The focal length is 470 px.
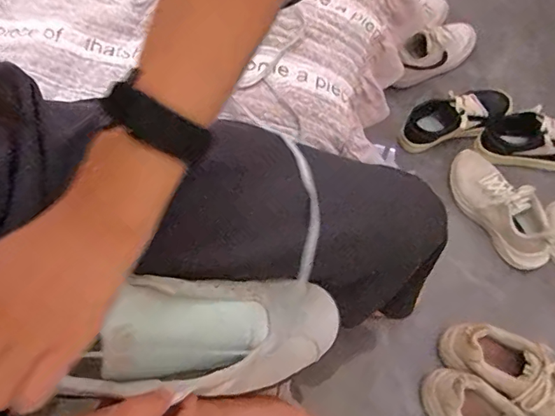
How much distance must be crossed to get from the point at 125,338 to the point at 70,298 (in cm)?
10.3

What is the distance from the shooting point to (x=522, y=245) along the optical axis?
85.8cm

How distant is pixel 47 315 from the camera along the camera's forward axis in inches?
9.19

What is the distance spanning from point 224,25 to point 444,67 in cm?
98.2

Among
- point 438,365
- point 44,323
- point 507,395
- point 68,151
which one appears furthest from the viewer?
point 438,365

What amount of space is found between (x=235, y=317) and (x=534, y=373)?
56.4cm

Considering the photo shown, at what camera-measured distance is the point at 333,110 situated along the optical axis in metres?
0.54

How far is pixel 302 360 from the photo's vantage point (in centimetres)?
38.6

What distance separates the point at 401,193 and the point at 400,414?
0.51 meters

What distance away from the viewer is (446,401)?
2.333 feet

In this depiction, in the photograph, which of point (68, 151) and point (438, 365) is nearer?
point (68, 151)

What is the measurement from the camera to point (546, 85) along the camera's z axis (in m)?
1.29

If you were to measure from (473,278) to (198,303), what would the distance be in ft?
2.26

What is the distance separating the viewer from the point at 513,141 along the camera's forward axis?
0.96 metres

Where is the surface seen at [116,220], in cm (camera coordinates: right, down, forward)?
(-8.4, 0.7, 24.7)

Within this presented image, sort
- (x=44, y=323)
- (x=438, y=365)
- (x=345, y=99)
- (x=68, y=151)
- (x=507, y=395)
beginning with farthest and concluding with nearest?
(x=438, y=365) → (x=507, y=395) → (x=345, y=99) → (x=68, y=151) → (x=44, y=323)

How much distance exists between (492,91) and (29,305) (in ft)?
3.34

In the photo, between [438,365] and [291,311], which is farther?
[438,365]

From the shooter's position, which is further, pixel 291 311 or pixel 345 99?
pixel 345 99

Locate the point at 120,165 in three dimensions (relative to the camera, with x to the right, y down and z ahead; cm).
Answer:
(-8.1, -2.2, 24.4)

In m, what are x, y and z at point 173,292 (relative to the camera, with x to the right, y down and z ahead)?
(-0.076, 0.062, 0.345)

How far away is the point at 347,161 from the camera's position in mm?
452

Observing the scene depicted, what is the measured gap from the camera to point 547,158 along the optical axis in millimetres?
965
